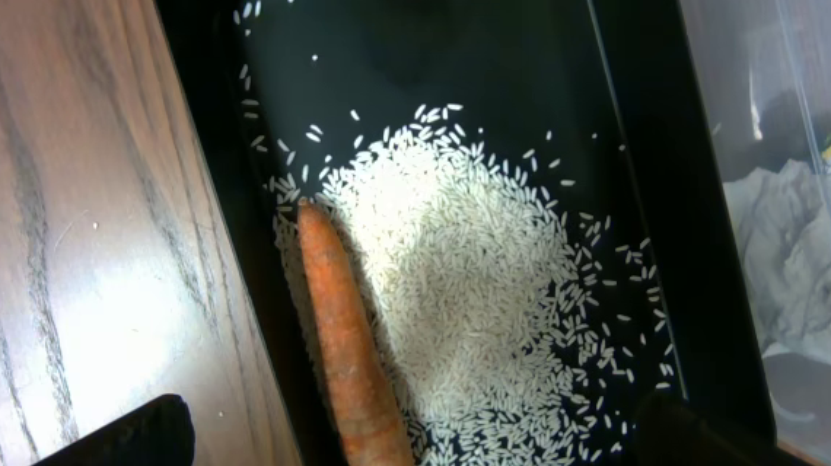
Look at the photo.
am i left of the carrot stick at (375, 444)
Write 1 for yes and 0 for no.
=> 0
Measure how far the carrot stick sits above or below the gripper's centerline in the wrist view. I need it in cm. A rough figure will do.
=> 8cm down.
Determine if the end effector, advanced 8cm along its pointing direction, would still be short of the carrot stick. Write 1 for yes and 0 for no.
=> 0
